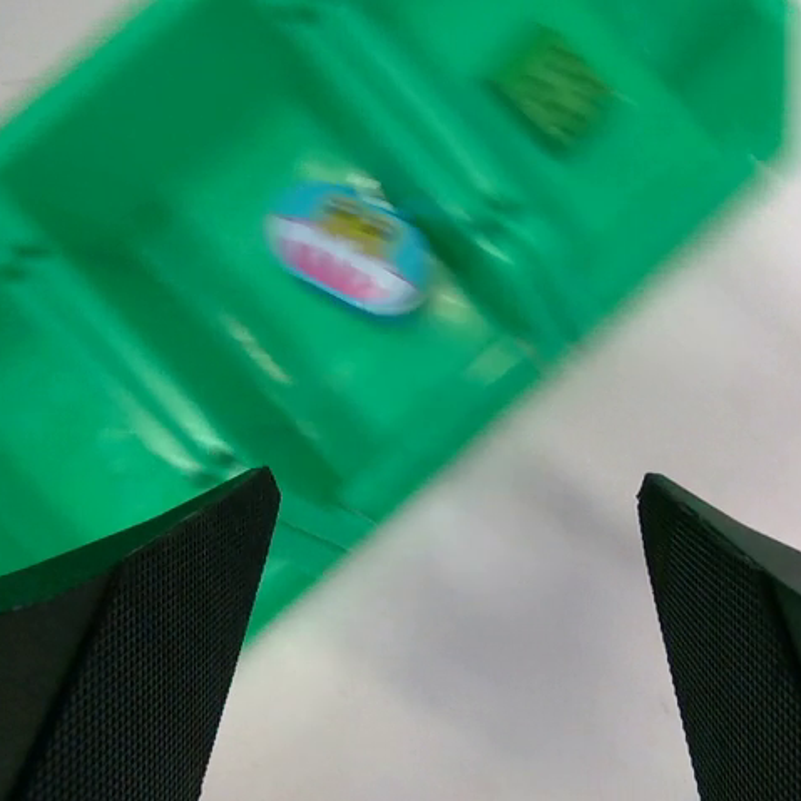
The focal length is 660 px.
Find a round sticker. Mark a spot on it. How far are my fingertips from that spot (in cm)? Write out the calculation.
Where the fingertips would meet: pixel (454, 483), depth ≈ 14.9 cm
Round sticker: pixel (340, 241), depth ≈ 24.8 cm
Ahead = object depth − fingertip depth = 24.8 − 14.9 = 9.9 cm
Right of the fingertips ≈ -4.7 cm
Down from the fingertips ≈ -8.0 cm
Straight-line distance = √(ahead² + right² + down²) = √(9.9² + (-4.7)² + (-8.0)²) = 13.6 cm
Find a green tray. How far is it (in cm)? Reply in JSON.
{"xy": [556, 141], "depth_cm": 27.4}
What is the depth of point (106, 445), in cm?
28.2
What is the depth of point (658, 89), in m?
0.283
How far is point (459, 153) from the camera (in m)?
0.207
